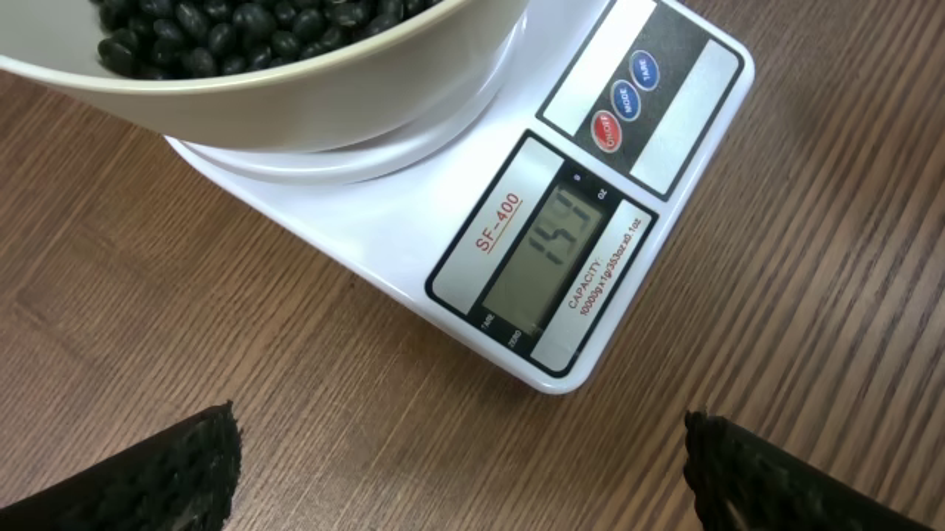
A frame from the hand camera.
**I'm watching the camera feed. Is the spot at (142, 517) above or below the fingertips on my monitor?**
below

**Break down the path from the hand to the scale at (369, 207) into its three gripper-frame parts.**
left by 3.4 centimetres, up by 1.9 centimetres, forward by 8.3 centimetres

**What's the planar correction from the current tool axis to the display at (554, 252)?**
right by 2.8 centimetres, up by 0.5 centimetres

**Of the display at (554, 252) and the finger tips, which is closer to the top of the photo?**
the display at (554, 252)

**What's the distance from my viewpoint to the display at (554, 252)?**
16.3 centimetres

